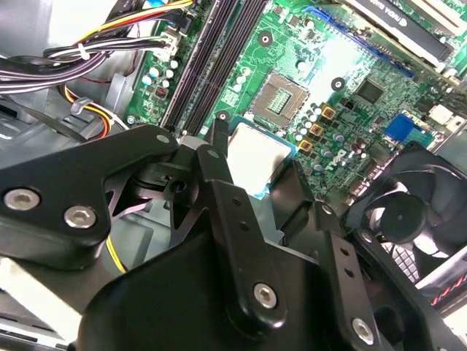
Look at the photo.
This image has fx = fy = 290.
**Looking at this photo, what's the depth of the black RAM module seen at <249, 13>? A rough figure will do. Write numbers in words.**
twenty-two centimetres

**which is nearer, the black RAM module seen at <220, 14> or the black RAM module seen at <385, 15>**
the black RAM module seen at <385, 15>

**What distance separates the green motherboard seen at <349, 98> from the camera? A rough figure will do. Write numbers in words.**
twenty-six centimetres

